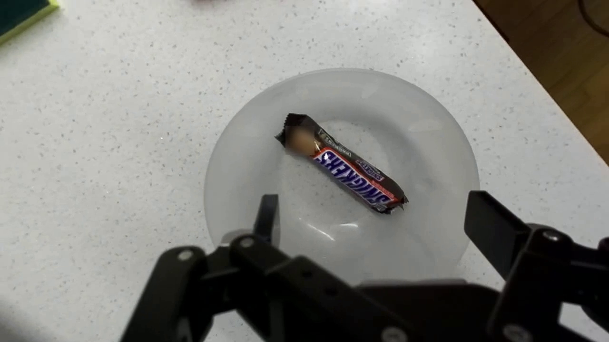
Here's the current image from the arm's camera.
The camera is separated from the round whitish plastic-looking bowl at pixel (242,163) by 0.306m.
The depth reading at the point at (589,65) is 1.075m.
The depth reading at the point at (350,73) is 0.289m.
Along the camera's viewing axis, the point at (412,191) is 0.328m out.
